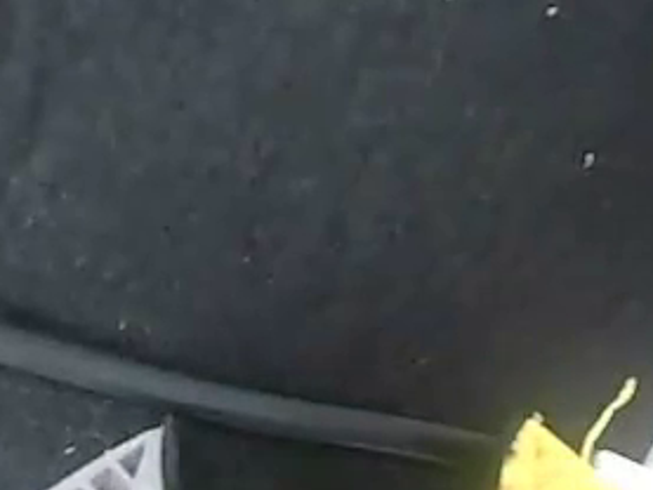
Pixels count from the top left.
The point at column 387, row 203 lies at roughly 0.126 meters from the camera.
The camera is separated from the point at column 45, row 283 by 0.121 meters.
The point at column 15, row 371 lies at roughly 0.122 meters from the camera.
In the real scene, the point at column 189, row 474 and the point at column 27, row 486 are separated by 0.019 meters, point to point.
The camera's distance to the point at column 20, row 234 comes out to 0.119 meters.
